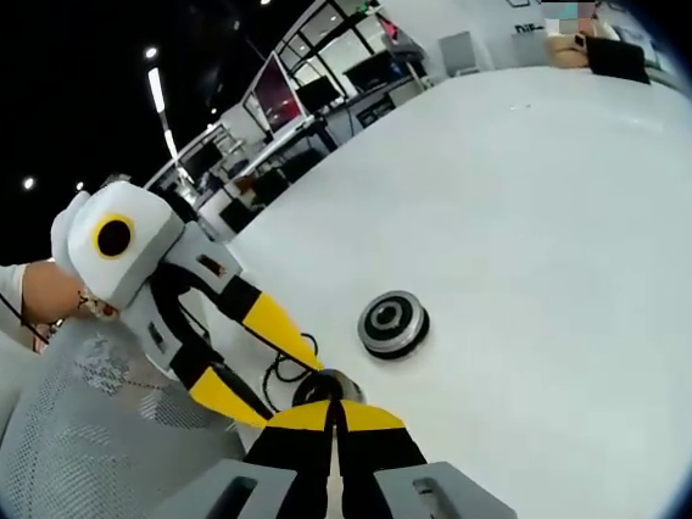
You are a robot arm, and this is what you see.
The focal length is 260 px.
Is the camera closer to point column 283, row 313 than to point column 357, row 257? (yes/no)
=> yes
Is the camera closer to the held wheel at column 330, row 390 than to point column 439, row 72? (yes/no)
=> yes
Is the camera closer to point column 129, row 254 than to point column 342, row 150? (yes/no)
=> yes
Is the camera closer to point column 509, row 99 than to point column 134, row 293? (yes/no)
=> no
